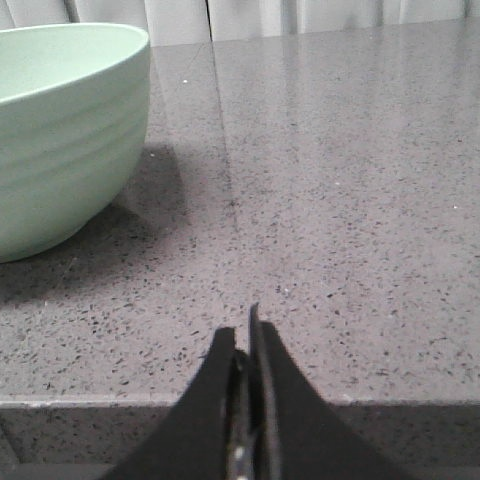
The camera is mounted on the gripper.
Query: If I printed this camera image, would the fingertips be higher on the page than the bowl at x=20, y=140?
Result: no
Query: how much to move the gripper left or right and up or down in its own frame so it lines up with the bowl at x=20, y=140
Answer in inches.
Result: left: 3.6, then up: 1.3
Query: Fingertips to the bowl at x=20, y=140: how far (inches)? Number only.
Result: 5.5
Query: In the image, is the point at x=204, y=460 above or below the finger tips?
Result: below
